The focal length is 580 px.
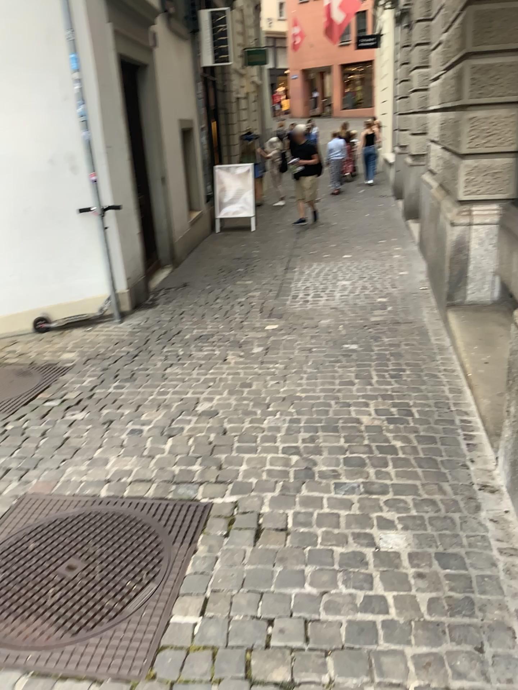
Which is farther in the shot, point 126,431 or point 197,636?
point 126,431

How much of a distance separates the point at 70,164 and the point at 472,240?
10.3ft

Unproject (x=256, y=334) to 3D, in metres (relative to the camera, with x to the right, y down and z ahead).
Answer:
(-0.01, -0.02, 4.40)

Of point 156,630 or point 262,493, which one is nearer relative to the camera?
point 156,630

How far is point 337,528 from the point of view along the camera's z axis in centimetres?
206

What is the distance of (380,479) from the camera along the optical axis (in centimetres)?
237

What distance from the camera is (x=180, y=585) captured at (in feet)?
6.03

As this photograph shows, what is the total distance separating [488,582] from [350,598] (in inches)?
17.2

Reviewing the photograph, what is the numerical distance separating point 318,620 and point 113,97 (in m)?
4.47

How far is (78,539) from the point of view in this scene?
2.10 m

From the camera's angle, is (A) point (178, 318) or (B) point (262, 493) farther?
(A) point (178, 318)

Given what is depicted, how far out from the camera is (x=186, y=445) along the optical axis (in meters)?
2.75

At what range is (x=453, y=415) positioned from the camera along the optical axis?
2.92 meters

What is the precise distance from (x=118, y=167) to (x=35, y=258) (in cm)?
106

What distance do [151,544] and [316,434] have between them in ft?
3.42

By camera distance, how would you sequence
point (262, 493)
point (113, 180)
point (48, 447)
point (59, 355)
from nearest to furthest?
point (262, 493) < point (48, 447) < point (59, 355) < point (113, 180)

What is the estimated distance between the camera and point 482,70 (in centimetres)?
378

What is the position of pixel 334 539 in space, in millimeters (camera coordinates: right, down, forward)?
(268, 704, 2006)

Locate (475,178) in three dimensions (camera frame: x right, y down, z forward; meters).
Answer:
(1.49, -1.10, 3.95)

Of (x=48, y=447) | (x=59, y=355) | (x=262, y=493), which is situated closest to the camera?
(x=262, y=493)

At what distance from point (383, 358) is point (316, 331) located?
76cm

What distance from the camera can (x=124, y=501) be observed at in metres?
2.31

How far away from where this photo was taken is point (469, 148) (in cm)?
393
